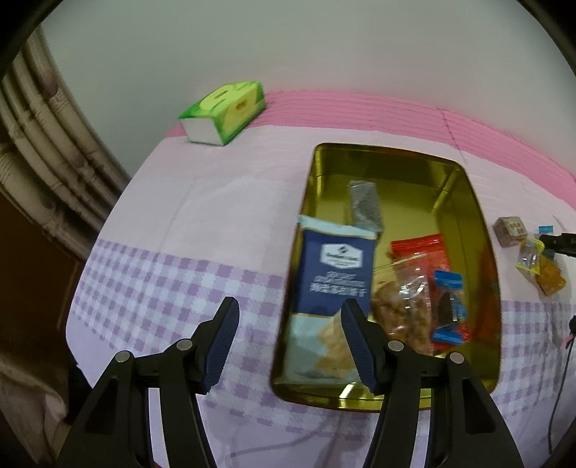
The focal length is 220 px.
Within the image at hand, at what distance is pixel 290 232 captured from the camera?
0.227 m

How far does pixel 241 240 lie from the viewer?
0.229 m

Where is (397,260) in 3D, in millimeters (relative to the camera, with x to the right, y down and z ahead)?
(87, 13, 163)

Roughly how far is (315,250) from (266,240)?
3.30 inches

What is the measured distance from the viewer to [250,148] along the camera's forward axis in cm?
30.9

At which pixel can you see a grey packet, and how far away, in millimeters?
(365, 205), 187 millimeters

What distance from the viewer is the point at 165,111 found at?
473 millimetres

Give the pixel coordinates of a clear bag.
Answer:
[403,306]

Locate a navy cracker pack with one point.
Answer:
(337, 266)

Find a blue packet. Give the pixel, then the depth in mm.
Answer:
(448, 306), 136 mm

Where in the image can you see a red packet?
[421,248]

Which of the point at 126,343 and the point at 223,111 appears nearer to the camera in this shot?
the point at 126,343

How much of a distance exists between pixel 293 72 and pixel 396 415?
19.77 inches

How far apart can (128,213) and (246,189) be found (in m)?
0.209

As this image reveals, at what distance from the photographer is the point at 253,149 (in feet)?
1.005

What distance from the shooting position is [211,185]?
0.280 m

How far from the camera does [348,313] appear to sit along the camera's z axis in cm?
10.3

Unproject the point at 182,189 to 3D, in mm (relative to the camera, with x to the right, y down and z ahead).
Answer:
(-153, -78, 287)

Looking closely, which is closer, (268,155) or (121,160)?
(268,155)

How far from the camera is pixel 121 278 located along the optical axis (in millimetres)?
230

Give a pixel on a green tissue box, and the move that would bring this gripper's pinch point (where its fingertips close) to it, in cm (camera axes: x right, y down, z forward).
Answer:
[225,112], offset (-9.8, -23.8, 15.9)

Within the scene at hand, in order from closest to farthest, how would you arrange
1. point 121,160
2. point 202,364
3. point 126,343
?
point 202,364, point 126,343, point 121,160

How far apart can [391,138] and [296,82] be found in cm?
24.0
